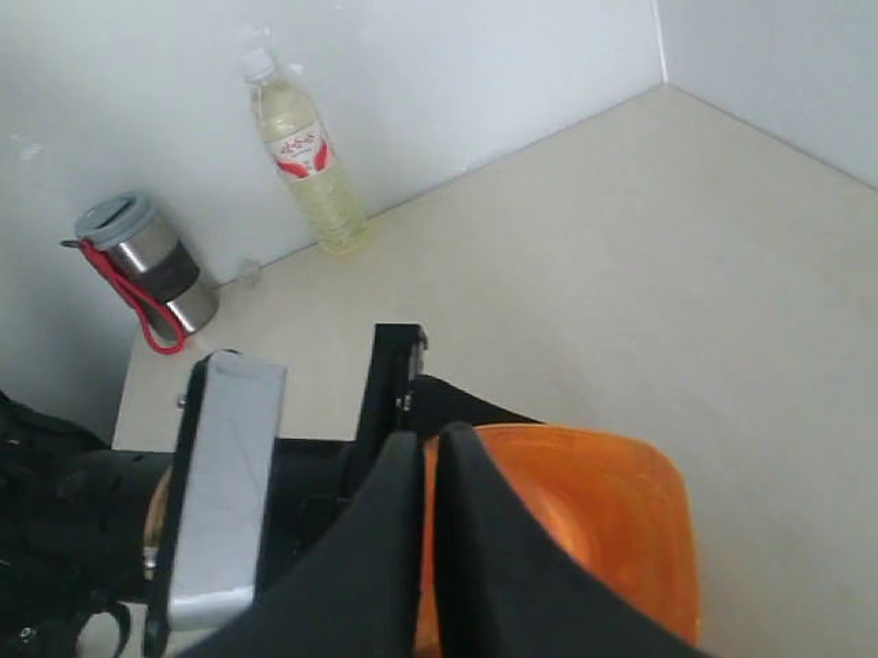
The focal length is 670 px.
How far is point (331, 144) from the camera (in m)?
0.763
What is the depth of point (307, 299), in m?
0.733
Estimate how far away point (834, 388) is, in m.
0.437
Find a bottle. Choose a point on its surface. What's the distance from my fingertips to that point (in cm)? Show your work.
Where the fingertips would meet: pixel (433, 483), depth ≈ 12.0 cm
Bottle: pixel (284, 113), depth ≈ 66.9 cm
Ahead = object depth − fingertip depth = 66.9 − 12.0 = 54.9 cm
Right of the fingertips ≈ -14.9 cm
Down from the fingertips ≈ -22.0 cm
Straight-line distance = √(ahead² + right² + down²) = √(54.9² + (-14.9)² + (-22.0)²) = 61.0 cm
